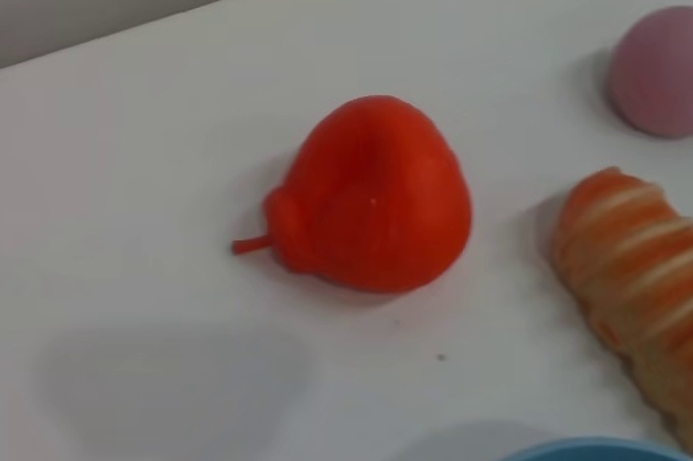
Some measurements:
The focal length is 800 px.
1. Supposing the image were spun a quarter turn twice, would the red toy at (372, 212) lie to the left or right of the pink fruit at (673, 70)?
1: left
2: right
2
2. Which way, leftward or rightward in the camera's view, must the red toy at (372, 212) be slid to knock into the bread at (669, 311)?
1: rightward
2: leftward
1
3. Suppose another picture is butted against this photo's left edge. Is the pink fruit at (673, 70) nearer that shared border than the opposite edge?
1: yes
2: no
2
